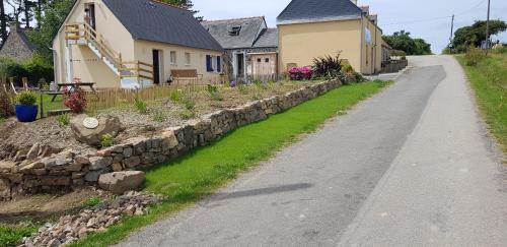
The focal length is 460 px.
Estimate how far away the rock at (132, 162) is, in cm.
908.6
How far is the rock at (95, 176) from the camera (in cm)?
858.6
